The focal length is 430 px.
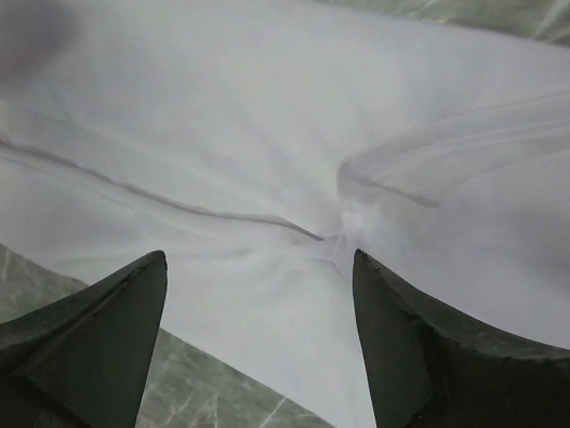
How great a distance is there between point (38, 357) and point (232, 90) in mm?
183

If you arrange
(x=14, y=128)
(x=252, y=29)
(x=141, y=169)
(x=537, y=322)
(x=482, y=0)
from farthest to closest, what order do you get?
(x=14, y=128), (x=141, y=169), (x=252, y=29), (x=537, y=322), (x=482, y=0)

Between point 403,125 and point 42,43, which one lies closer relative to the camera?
point 403,125

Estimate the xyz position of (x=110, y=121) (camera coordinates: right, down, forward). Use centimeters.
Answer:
(-11.7, -6.2, 28.0)

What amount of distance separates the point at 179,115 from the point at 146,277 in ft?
0.487

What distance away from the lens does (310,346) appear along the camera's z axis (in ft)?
0.819

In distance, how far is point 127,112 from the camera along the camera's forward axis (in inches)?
10.64

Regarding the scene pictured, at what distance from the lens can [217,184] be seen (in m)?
0.250

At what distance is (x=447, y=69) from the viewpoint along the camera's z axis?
176 mm

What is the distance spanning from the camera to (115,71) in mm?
266

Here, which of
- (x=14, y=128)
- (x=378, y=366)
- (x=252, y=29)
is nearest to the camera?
(x=378, y=366)

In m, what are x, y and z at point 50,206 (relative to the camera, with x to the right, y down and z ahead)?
(-0.193, -0.006, 0.342)

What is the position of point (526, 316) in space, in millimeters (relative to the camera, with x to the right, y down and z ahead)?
(105, 44, 187)

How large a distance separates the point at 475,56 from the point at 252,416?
10.08 inches

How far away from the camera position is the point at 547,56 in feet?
0.520

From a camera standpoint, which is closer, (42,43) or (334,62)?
(334,62)

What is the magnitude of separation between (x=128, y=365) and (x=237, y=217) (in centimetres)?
14.6

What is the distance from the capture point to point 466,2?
16.6cm

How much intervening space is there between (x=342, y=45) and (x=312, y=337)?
15.8 centimetres

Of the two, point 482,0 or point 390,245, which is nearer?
point 482,0

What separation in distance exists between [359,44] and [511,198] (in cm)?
9.2

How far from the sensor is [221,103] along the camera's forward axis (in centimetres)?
23.3

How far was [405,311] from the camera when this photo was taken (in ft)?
0.302
